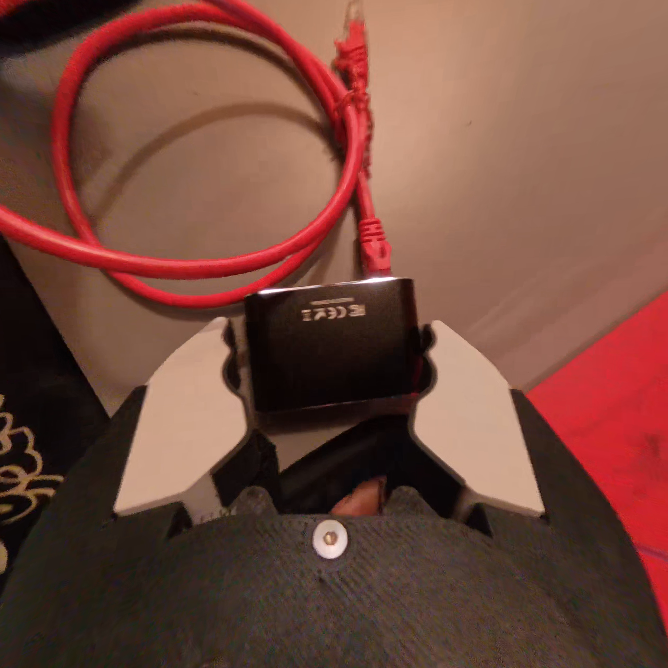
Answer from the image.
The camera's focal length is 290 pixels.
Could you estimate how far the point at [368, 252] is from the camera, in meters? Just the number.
0.132

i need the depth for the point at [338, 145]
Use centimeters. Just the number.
14.8

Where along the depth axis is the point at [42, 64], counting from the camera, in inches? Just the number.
5.5

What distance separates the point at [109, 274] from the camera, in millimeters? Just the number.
139

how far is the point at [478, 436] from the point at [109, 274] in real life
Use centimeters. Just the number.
16.8

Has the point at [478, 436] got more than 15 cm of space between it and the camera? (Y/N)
N.

